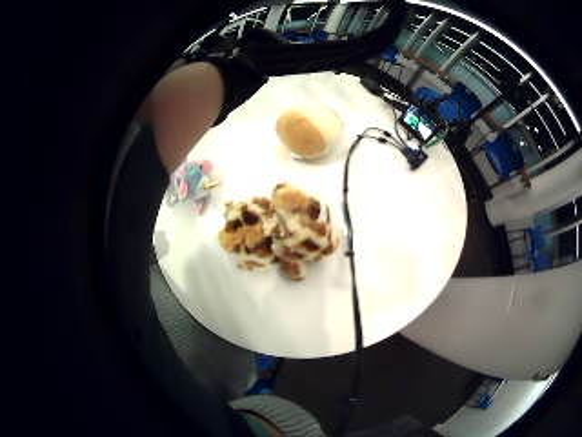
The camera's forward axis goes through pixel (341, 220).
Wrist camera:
1. Point (382, 290) and point (391, 150): distance, in mm? No need to be exact.
347 millimeters
2. Let me know the depth of point (382, 290). (Unit: mm) No need to be exact.
240 millimeters
3. Roughly how far is point (422, 237) from point (366, 310) in the actual scene, in mm? No need to be exact.
194 millimeters
4. How far is point (382, 197) located from point (264, 274), in mm? No need to be exact.
267 millimeters
5. distance camera point (264, 274)
(Unit: mm) No need to be exact.
212 millimeters
